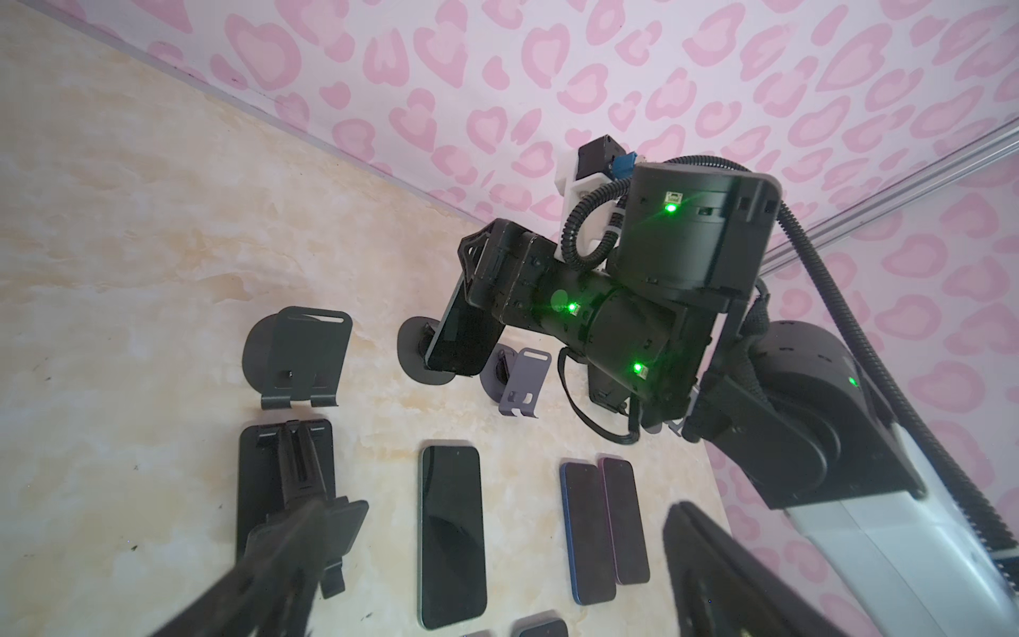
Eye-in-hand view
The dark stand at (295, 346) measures 3.7 inches across.
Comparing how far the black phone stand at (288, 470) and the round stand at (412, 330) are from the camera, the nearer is the black phone stand.
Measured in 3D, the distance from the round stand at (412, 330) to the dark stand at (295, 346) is 6.1 inches.
